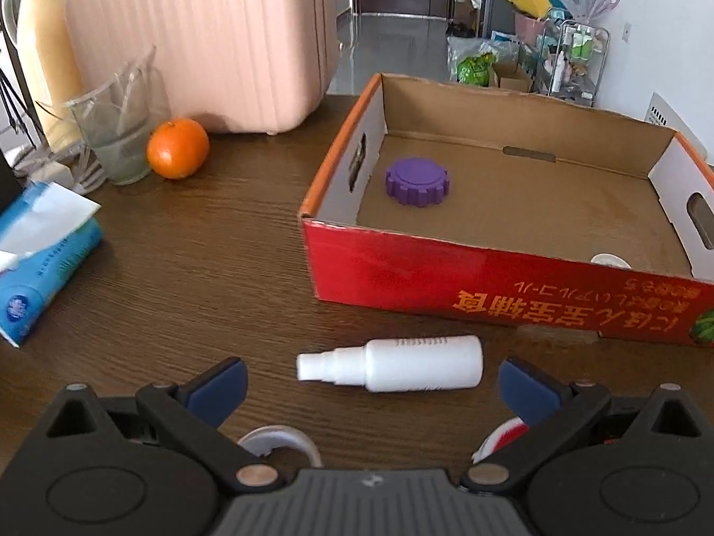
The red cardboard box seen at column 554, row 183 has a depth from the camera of 34.7 centimeters.
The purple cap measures 5.2 centimeters across.
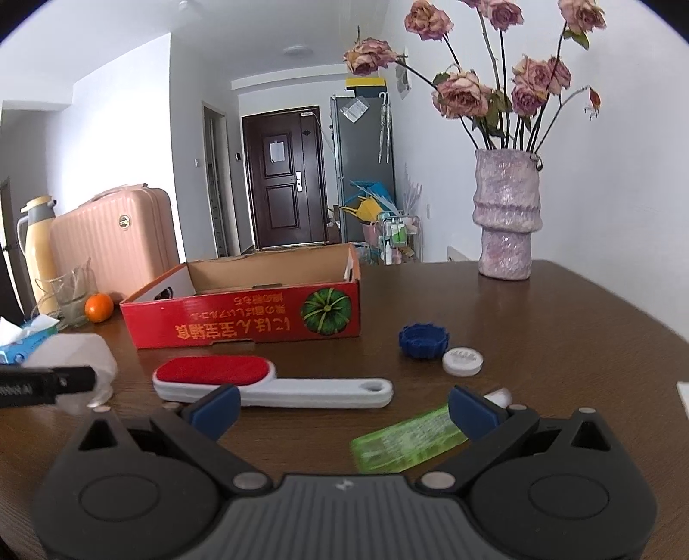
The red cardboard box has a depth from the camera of 35.7 centimeters.
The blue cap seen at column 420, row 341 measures 5.2 centimeters across.
